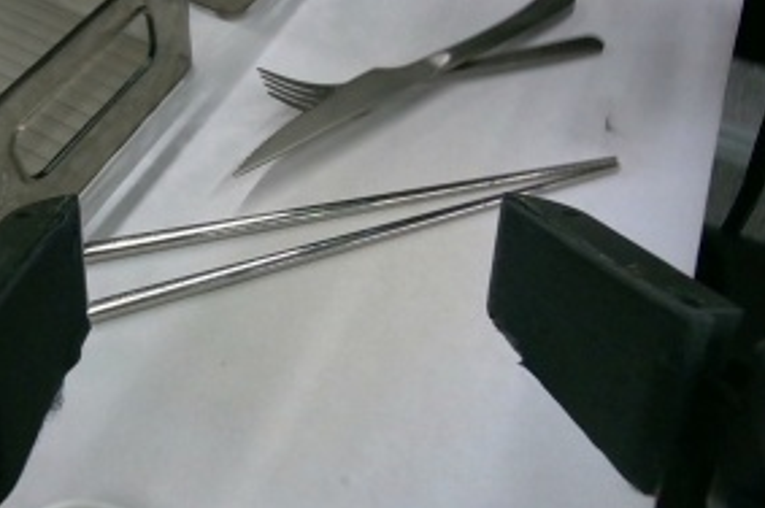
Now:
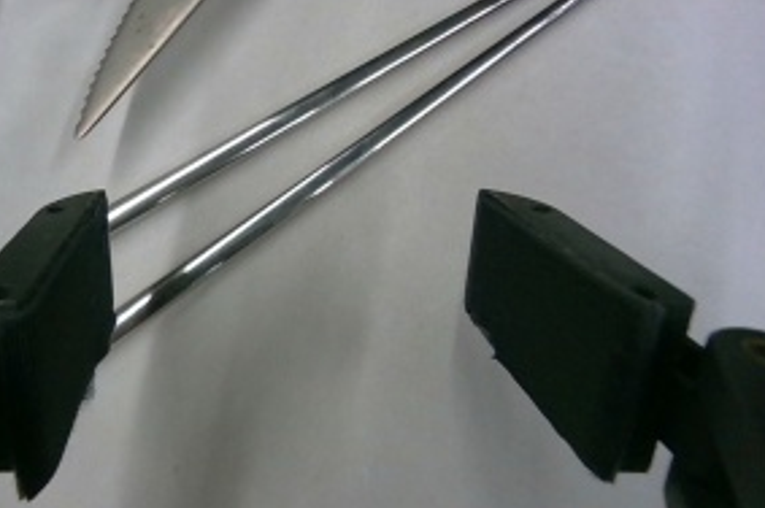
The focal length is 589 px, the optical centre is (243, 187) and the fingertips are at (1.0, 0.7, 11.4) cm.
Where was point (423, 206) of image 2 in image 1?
[400, 273]
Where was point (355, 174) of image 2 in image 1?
[359, 246]
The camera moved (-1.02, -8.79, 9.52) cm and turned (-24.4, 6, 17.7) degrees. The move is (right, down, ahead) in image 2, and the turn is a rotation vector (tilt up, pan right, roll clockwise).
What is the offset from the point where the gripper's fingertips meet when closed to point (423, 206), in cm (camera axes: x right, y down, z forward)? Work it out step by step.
Match in image 1: (400, 273)
Lens distortion: small
Without the rotation = (400, 273) rotated by (24.4, -6, -17.7) degrees = (320, -23)
Shift in y = -23 - 206 = -229 px
Pixels from centre = -23 - 187 = -210 px
Depth = (focal length * move down - pixels from centre * move ahead) / shift = (589 * (-8.79) - (-210) * 9.52) / (-229) = (-5177.31 - (-1999.2)) / (-229) = -3178.11 / (-229) = 13.9 cm
Right of the camera = (x - centre x) * depth / focal length = (423 - 243) * 13.9 / 589 = 4.2 cm
Down from the camera = (y - centre y) * depth / focal length = (206 - 187) * 13.9 / 589 = 0.4 cm
From the fingertips = (right, down, depth) - fingertips = (4.2, 0.4, 13.9) - (1.0, 0.7, 11.4) = (3.2, -0.3, 2.5) cm
Would the fingertips close on that exact spot? no
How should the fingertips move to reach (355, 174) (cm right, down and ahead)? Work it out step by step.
Match in image 1: (359, 246)
Lens distortion: small
Without the rotation = (359, 246) rotated by (24.4, -6, -17.7) degrees = (274, -38)
Shift in y = -38 - 174 = -212 px
Pixels from centre = -38 - 187 = -225 px
Depth = (focal length * move down - pixels from centre * move ahead) / shift = (589 * (-8.79) - (-225) * 9.52) / (-212) = (-5177.31 - (-2142)) / (-212) = -3035.31 / (-212) = 14.3 cm
Right of the camera = (x - centre x) * depth / focal length = (355 - 243) * 14.3 / 589 = 2.7 cm
Down from the camera = (y - centre y) * depth / focal length = (174 - 187) * 14.3 / 589 = -0.3 cm
From the fingertips = (right, down, depth) - fingertips = (2.7, -0.3, 14.3) - (1.0, 0.7, 11.4) = (1.7, -1.0, 2.9) cm
Would the fingertips close on that exact spot? no
